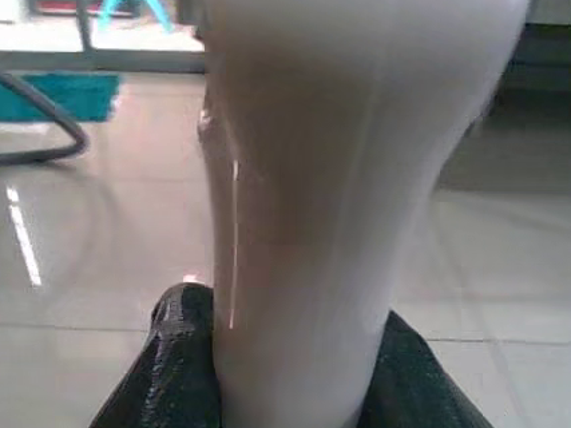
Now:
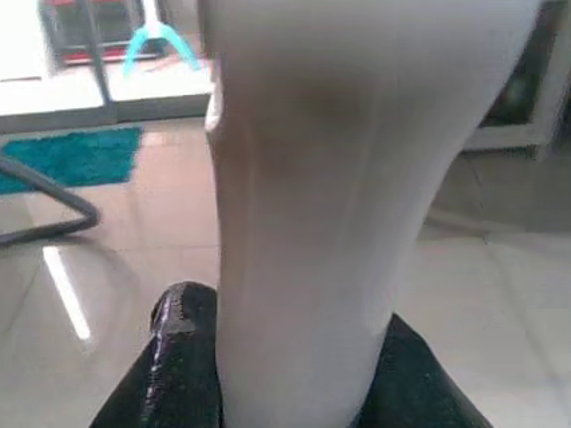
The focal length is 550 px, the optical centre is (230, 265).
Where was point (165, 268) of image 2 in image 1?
[143, 195]
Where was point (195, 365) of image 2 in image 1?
on the gripper
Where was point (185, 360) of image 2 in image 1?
on the gripper
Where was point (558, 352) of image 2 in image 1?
[475, 279]
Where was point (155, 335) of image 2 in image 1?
on the gripper
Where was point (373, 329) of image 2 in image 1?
on the gripper
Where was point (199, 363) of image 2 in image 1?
on the gripper
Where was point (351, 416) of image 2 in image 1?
on the gripper
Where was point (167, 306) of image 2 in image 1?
on the gripper
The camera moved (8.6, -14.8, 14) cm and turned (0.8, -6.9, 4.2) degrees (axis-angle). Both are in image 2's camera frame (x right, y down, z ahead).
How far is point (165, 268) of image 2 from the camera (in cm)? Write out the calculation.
Same point in image 1: (143, 195)
Lens distortion: small
Without the rotation = (143, 195) rotated by (-0.8, 6.9, -4.2) degrees = (205, 208)
Shift in y = 208 - 268 = -60 px
Pixels from centre = 208 - 265 = -57 px
Depth = (focal length * move down - pixels from centre * move ahead) / shift = (550 * (-14.8) - (-57) * 14) / (-60) = (-8140 - (-798)) / (-60) = -7342 / (-60) = 122.4 cm
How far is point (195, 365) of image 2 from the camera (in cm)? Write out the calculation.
Same point in image 1: it moves with the camera, so can't triangulate
Depth ~ 6.5 cm
